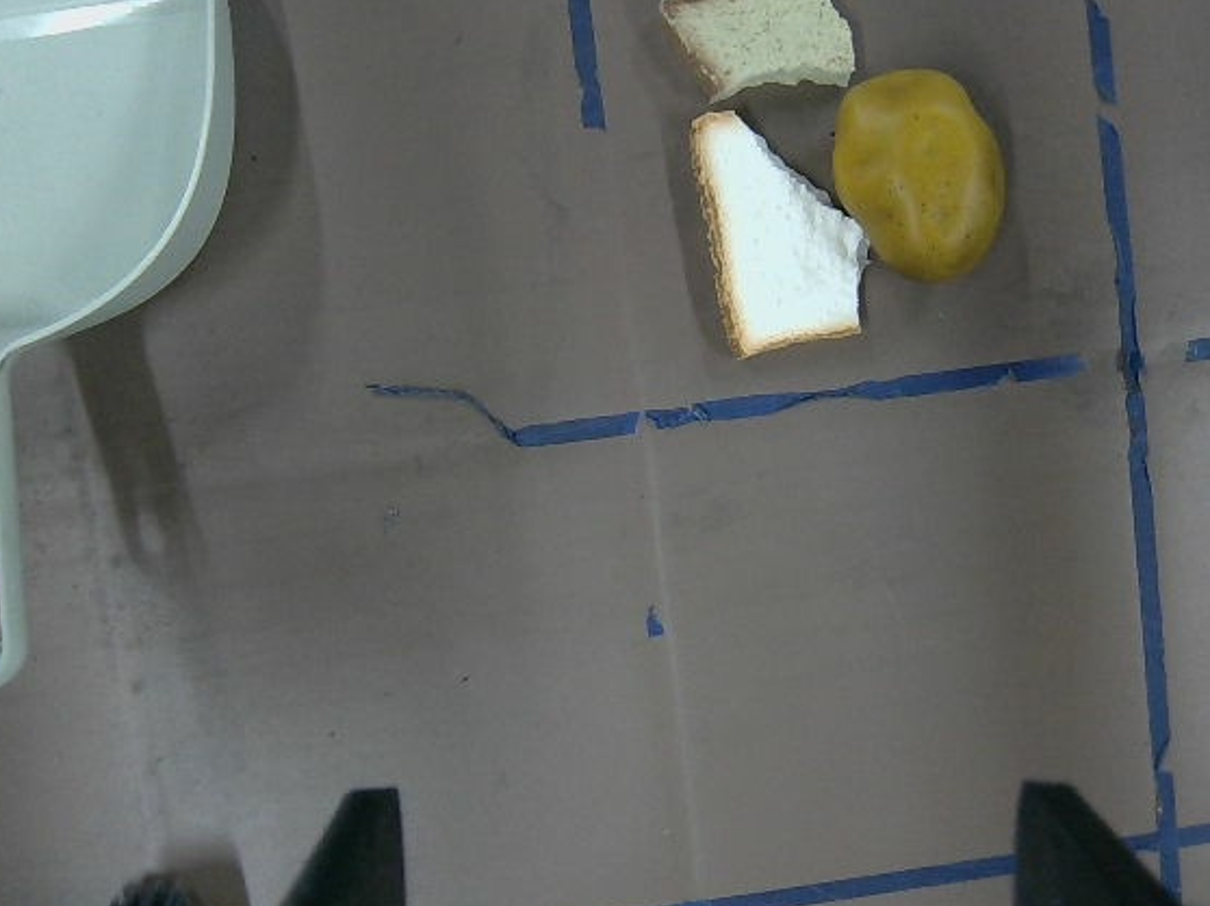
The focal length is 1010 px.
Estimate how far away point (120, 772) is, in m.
0.47
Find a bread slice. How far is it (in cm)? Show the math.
Position in the image: (788, 252)
Edge pixels: (768, 147), (806, 339)
Size in the image = sqrt((806 - 768)^2 + (339 - 147)^2) = 196 px
Physical size ≈ 8.7 cm
Depth = focal length * physical size / size in the image = 1010 * 8.7 / 196 = 44.8 cm
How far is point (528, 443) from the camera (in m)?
0.47
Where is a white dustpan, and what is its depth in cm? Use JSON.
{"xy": [79, 83], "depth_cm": 44.2}
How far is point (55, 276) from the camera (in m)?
0.45
